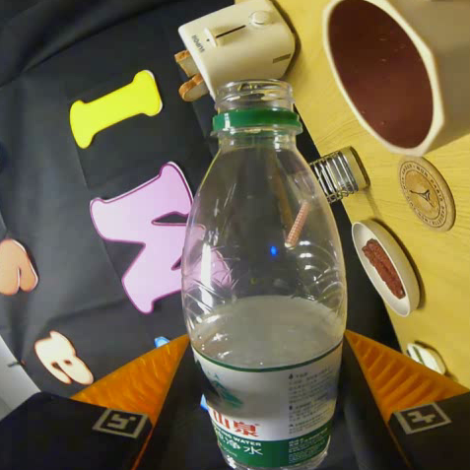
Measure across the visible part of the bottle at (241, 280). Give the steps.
Physical size ≈ 5.6 cm
Opposite edges: (183, 283), (345, 277)
Apparent size = √((345 − 183)² + (283 − 277)²) = 162 px
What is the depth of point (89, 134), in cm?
77.6
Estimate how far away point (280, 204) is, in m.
0.10
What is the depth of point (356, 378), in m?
0.10
